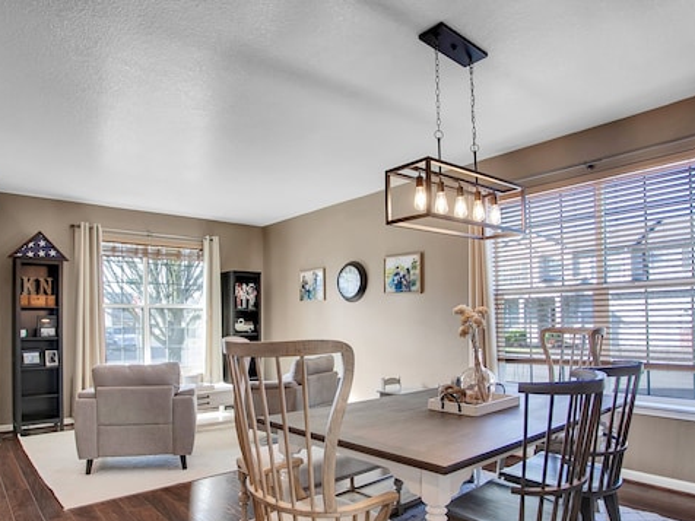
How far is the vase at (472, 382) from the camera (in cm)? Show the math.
Edges: (455, 383), (496, 383)
Real size ≈ 21.4 cm
Size in pixels = 496 - 455 = 41 px
Focal length ≈ 470 px
Distance = focal length * real size / size in pixels = 470 * 21.4 / 41 = 245.3 cm
